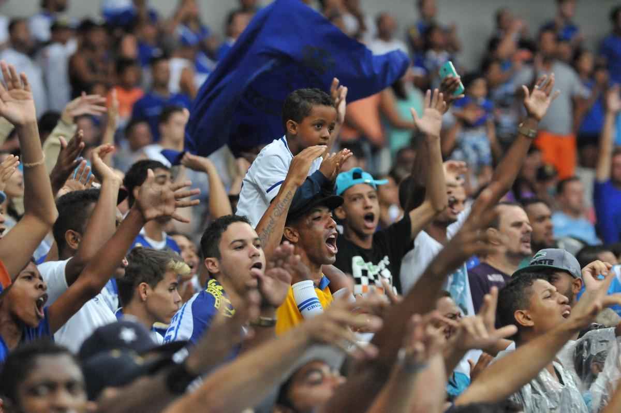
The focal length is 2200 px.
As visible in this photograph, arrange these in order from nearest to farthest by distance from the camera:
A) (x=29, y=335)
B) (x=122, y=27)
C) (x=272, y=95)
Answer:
(x=29, y=335)
(x=272, y=95)
(x=122, y=27)

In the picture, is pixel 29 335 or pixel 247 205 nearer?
pixel 29 335

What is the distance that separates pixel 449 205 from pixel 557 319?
4.00 m

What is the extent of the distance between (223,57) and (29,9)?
1151cm

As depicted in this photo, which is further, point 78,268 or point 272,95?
point 272,95

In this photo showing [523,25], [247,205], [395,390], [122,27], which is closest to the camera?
[395,390]

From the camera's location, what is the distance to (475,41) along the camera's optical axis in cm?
3284

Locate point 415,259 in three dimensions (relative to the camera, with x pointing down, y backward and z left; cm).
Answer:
(35, -1459, -70)

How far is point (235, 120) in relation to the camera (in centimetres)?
1507

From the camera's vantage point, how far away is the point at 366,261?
44.7 ft

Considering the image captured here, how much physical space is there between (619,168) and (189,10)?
272 inches

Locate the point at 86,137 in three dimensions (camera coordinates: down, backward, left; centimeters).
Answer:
(-62, -1961, 200)

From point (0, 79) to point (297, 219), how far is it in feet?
24.7

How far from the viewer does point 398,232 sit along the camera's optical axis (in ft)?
46.3

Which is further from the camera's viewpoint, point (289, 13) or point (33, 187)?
point (289, 13)

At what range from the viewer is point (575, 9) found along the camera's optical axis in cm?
3466

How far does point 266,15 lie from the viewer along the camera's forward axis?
1521cm

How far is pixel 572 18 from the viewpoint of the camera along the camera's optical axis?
34031 millimetres

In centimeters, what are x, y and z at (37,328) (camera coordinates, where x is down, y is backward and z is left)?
(54, -975, 121)

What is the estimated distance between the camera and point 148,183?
9.78 m

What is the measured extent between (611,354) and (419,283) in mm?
3762

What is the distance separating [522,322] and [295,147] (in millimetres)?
1693

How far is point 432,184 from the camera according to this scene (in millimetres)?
14047
